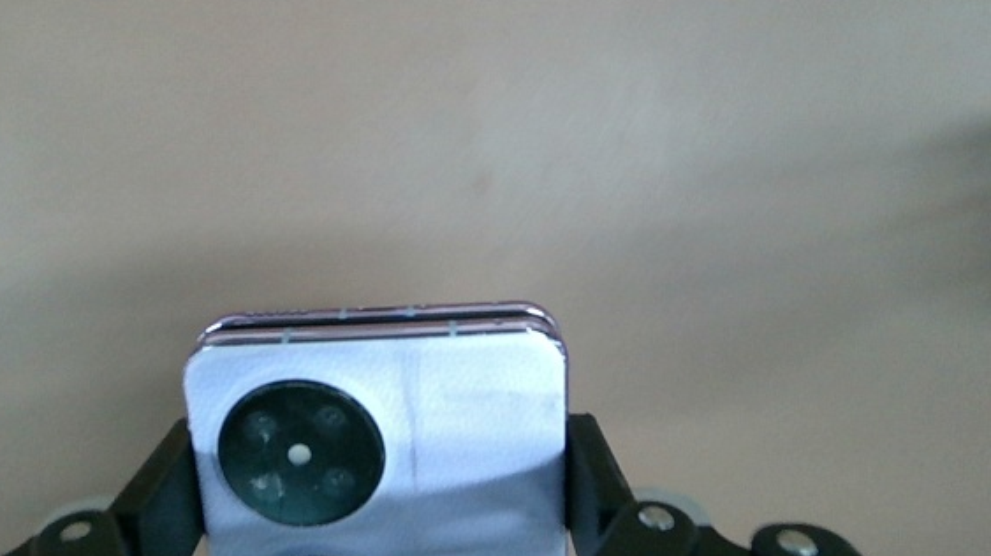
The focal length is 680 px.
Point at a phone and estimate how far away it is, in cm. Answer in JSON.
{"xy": [379, 447], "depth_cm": 12.8}
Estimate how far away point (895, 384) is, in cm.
33.2
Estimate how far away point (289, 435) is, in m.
0.127
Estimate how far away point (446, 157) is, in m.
0.318
